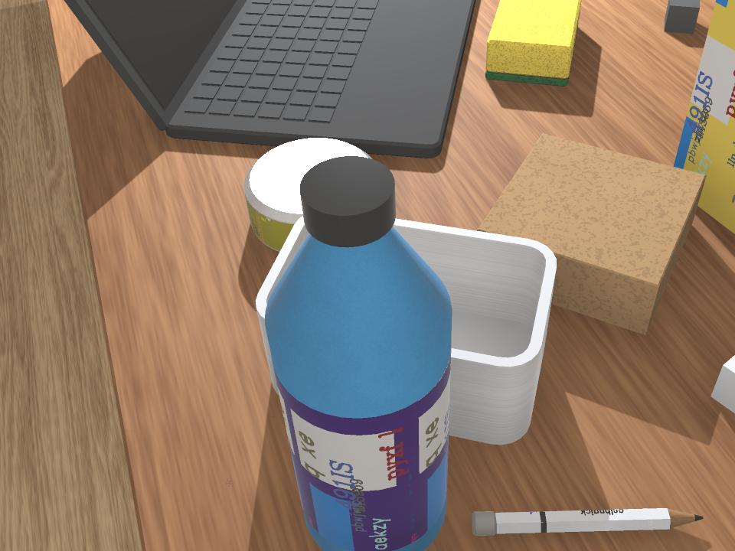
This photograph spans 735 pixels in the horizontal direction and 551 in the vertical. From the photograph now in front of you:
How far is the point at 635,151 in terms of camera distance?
1.900 feet

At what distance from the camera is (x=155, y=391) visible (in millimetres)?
451

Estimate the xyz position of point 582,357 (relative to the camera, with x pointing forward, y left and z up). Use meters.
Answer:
(0.452, -0.116, -0.044)

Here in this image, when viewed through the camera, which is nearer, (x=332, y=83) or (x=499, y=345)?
(x=499, y=345)

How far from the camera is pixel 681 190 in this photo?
19.13 inches

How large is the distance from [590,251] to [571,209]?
0.117ft

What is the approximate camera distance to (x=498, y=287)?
0.454 metres

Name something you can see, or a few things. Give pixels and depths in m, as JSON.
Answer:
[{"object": "bottle", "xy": [363, 366], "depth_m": 0.278}, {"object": "pencil", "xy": [579, 520], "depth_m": 0.374}]

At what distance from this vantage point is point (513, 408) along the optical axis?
0.395 metres

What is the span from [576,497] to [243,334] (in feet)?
0.659

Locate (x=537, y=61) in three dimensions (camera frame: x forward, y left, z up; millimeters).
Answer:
(631, -128, 161)

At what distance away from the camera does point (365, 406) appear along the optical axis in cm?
28.8

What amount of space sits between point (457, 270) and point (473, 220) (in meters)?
0.091

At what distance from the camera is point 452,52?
662 mm

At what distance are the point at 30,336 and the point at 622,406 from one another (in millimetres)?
1293

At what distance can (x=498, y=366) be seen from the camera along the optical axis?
0.373m

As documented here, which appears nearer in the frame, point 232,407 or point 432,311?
point 432,311
